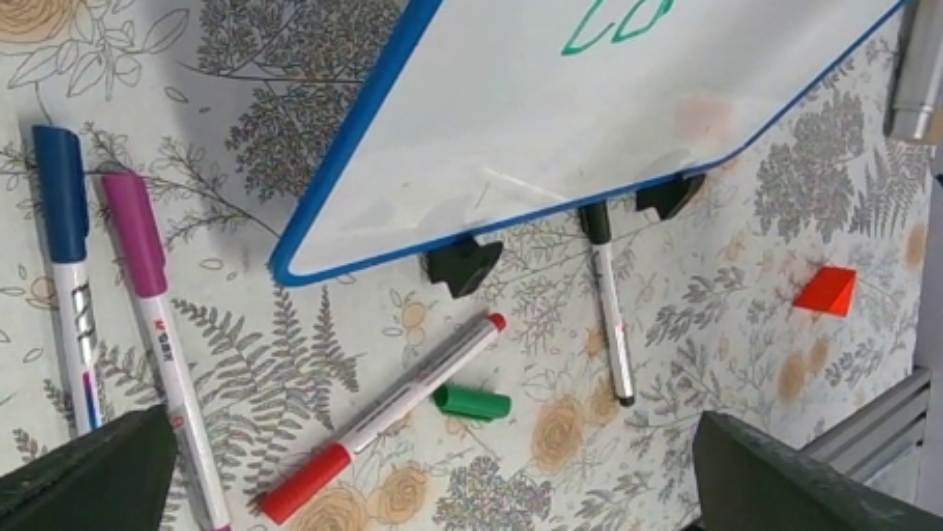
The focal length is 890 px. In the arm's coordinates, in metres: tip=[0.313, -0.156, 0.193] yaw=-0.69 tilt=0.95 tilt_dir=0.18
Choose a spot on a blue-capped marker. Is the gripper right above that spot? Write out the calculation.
Blue-capped marker: at (54, 142)
Where the gripper would land: (54, 293)
Gap right in the image ≈ 0.002 m
Gap up in the image ≈ 0.047 m
Image right, in the arm's axes = (cos(yaw), sin(yaw)) = (cos(-0.69), sin(-0.69)) = (0.771, -0.637)
Image up, in the arm's axes = (-sin(yaw), cos(yaw)) = (0.637, 0.771)
Move = gap right × image right + gap up × image up = 0.002 × (0.771, -0.637) + 0.047 × (0.637, 0.771) = (0.031, 0.035) m
Goal = tip + move = (0.313, -0.156) + (0.031, 0.035) = (0.344, -0.121) m
Length of the move = √(0.031² + 0.035²) = 0.047 m
Lined up (within 0.02 m)? 0.047 ≥ 0.02, so no
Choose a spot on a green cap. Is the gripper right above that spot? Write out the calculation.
Green cap: at (471, 403)
Where the gripper would land: (54, 293)
Gap right in the image ≈ 0.181 m
Gap up in the image ≈ -0.072 m
Image right, in the arm's axes = (cos(yaw), sin(yaw)) = (cos(-0.69), sin(-0.69)) = (0.771, -0.637)
Image up, in the arm's axes = (-sin(yaw), cos(yaw)) = (0.637, 0.771)
Move = gap right × image right + gap up × image up = 0.181 × (0.771, -0.637) + (-0.072) × (0.637, 0.771) = (0.094, -0.171) m
Goal = tip + move = (0.313, -0.156) + (0.094, -0.171) = (0.407, -0.327) m
Length of the move = √(0.094² + (-0.171)²) = 0.195 m
Lined up (within 0.02 m)? 0.195 ≥ 0.02, so no
